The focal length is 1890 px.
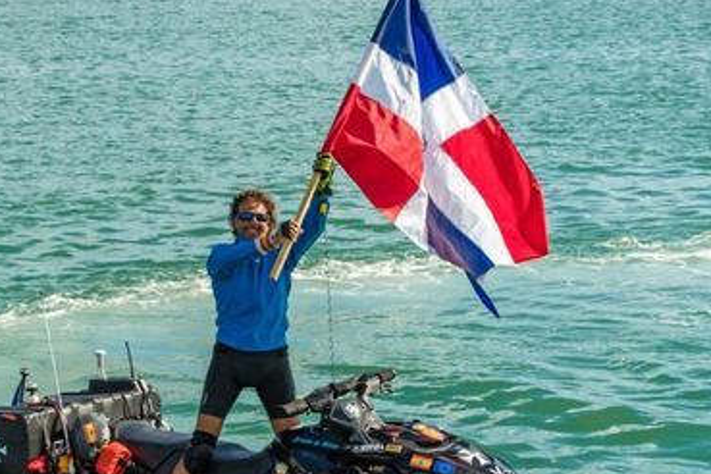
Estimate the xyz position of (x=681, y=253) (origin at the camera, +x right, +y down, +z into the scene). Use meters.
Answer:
(3.60, 0.18, 20.90)

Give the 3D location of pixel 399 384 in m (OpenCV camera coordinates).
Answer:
(0.37, 1.23, 15.75)

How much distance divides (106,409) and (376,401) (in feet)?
12.0

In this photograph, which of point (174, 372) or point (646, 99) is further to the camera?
point (646, 99)

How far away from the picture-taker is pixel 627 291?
750 inches

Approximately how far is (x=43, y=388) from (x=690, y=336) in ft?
19.1

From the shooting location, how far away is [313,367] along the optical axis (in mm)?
16238

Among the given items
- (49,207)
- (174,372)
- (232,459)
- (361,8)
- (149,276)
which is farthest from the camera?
(361,8)

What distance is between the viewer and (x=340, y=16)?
58772mm

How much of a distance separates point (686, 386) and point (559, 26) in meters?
40.8

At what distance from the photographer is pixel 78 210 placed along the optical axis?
2476cm

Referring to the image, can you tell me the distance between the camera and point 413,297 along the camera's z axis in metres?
18.9

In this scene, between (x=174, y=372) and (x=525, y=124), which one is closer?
(x=174, y=372)

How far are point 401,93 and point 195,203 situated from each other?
1386 cm

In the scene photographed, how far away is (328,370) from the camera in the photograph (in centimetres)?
1610

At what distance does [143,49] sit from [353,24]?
358 inches

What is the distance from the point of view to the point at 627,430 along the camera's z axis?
1447cm

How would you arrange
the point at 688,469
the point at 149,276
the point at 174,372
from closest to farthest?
the point at 688,469
the point at 174,372
the point at 149,276

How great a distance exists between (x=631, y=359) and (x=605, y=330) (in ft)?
3.37

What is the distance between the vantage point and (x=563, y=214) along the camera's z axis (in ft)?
78.1

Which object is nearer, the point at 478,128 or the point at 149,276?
the point at 478,128

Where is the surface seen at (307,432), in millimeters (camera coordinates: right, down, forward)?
(-283, 1148, 11097)

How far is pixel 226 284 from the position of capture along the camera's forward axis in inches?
431
